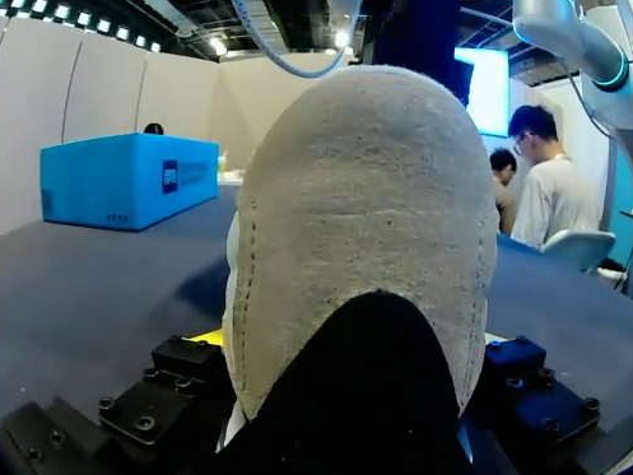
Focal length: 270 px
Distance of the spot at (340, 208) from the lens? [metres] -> The depth is 0.07m.
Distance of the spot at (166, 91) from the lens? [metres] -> The depth is 1.97m.
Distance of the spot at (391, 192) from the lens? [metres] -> The depth is 0.07m.
